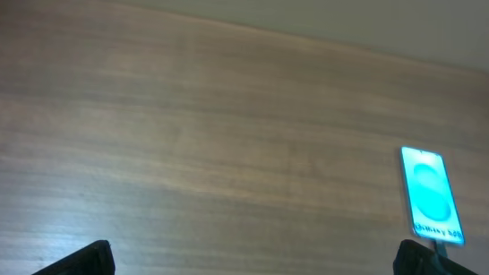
Q1. remaining gripper advance to the phone seen at (436, 223)? Tell me briefly.
A1. 236mm forward.

Q2. The phone seen at (436, 223) right of the gripper?
A2. Yes

